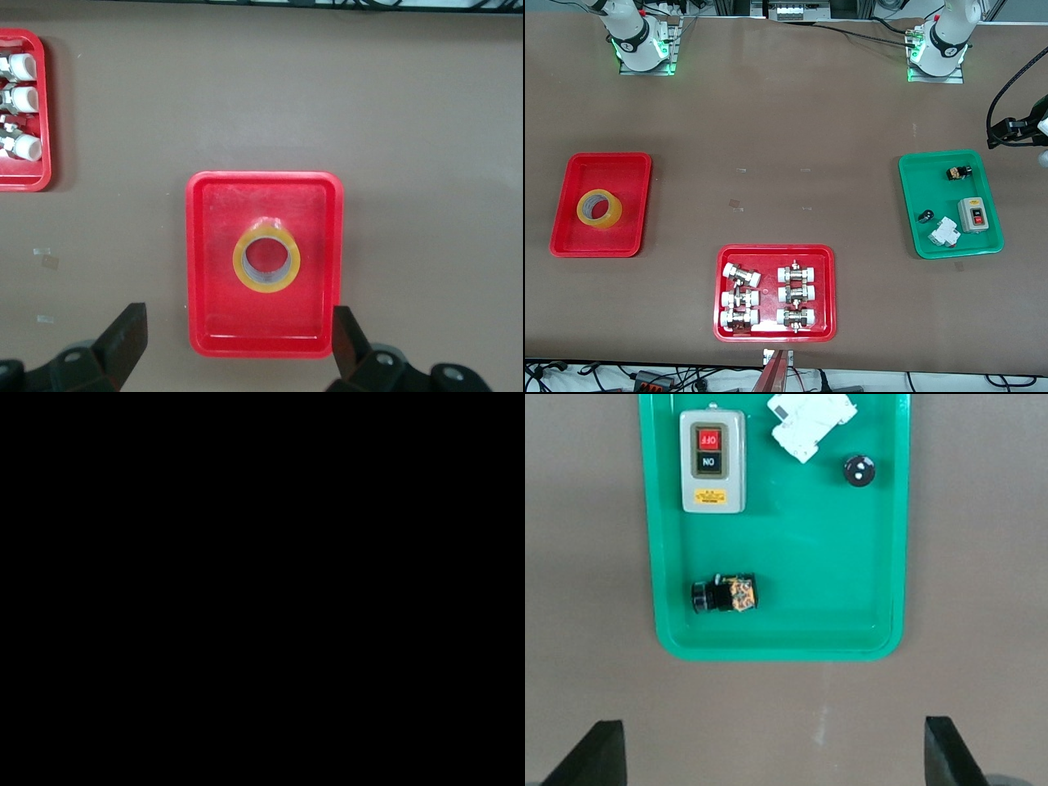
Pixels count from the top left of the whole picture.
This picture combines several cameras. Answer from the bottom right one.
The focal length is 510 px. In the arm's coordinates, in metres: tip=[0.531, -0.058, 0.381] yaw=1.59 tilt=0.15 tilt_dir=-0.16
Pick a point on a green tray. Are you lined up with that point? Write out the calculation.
Green tray: at (668, 609)
Where the gripper would land: (809, 511)
Gap right in the image ≈ -0.149 m
Gap up in the image ≈ -0.097 m
Image right, in the arm's axes = (cos(yaw), sin(yaw)) = (cos(1.59), sin(1.59)) = (-0.019, 1.000)
Image up, in the arm's axes = (-sin(yaw), cos(yaw)) = (-1.000, -0.019)
Move = gap right * image right + gap up * image up = -0.149 * (-0.019, 1.000) + (-0.097) * (-1.000, -0.019) = (0.100, -0.147) m
Goal = tip + move = (0.531, -0.058) + (0.100, -0.147) = (0.631, -0.205) m
Distance to move = sqrt(0.100^2 + (-0.147)^2) = 0.178 m
Lined up (within 0.02 m)? 0.178 >= 0.02, so no
